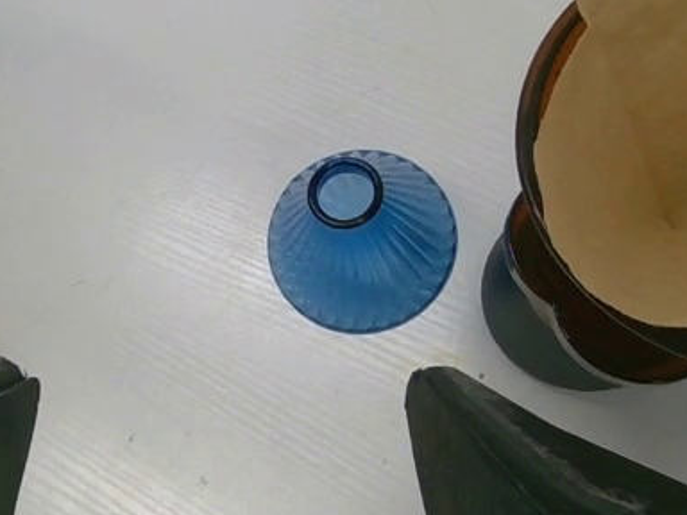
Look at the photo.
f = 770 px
**Relative to the camera, is the spot at pixel (15, 453) nearer than the spot at pixel (115, 113)? Answer yes or no.**
Yes

**At what distance from the camera does the spot at pixel (278, 338) appear? Tell me briefly.**
The camera is 15.4 inches from the spot at pixel (278, 338).

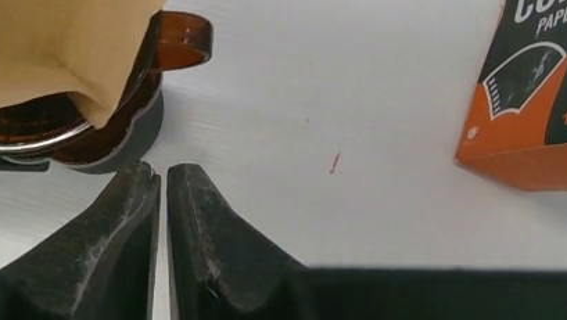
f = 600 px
**Relative to the camera, is the spot at pixel (333, 79) nearer than the spot at pixel (241, 230)? Answer yes or no.**
No

**At what distance from the camera does the spot at pixel (172, 53) appear? Tell me briefly.**
The camera is 8.9 inches from the spot at pixel (172, 53).

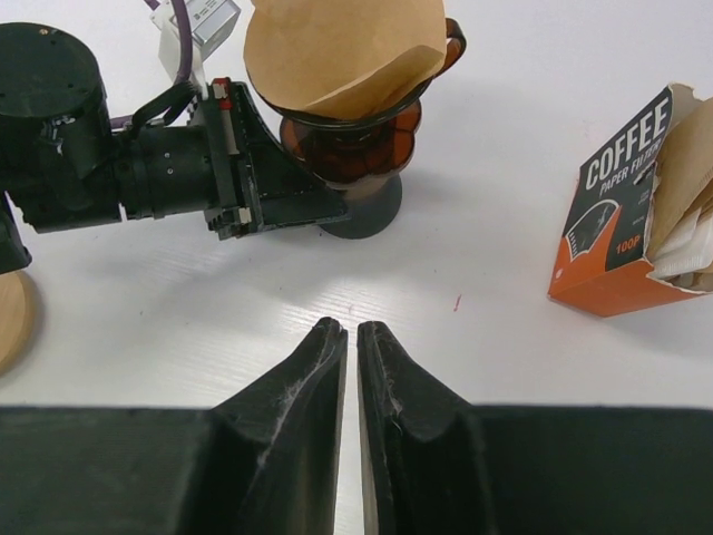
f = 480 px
**Relative to the camera, is the spot at pixel (294, 187) nearer than the spot at pixel (569, 110)? Answer yes or no.**
Yes

**At what distance from the camera does the spot at pixel (235, 309) appear? Tell me briefly.**
The camera is 17.1 inches from the spot at pixel (235, 309).

